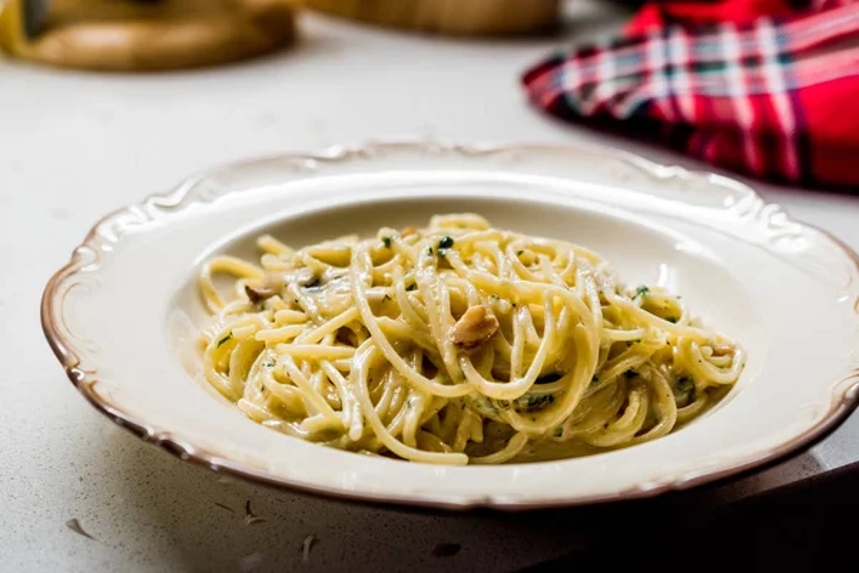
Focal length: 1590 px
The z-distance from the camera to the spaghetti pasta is 43 centimeters.
